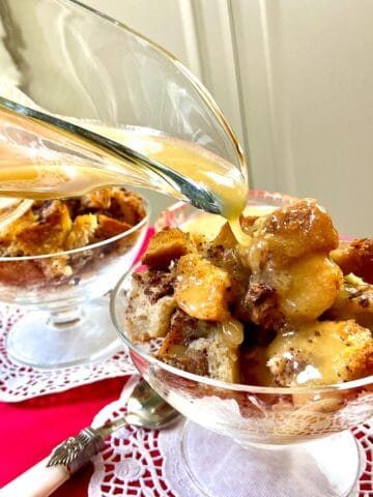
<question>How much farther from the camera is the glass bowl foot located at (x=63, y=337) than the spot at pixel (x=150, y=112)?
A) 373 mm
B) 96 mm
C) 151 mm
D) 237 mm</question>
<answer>B</answer>
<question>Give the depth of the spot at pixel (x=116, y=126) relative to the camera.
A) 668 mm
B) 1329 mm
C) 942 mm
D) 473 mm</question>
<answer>D</answer>
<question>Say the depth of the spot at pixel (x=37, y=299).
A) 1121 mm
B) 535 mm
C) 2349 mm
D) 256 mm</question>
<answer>B</answer>
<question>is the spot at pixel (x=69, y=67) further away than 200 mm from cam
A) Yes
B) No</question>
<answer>A</answer>
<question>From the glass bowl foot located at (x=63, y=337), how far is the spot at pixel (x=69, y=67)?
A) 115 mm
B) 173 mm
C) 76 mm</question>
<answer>B</answer>
